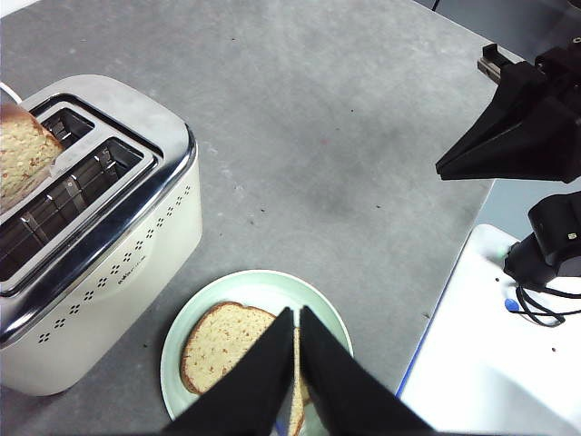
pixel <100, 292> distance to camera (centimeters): 33.1
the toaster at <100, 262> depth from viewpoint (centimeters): 30.7
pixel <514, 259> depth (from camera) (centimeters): 56.0
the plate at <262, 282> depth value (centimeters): 50.0
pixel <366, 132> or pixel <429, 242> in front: pixel <429, 242>
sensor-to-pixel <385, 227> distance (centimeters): 57.8
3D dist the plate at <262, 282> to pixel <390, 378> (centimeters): 18.4
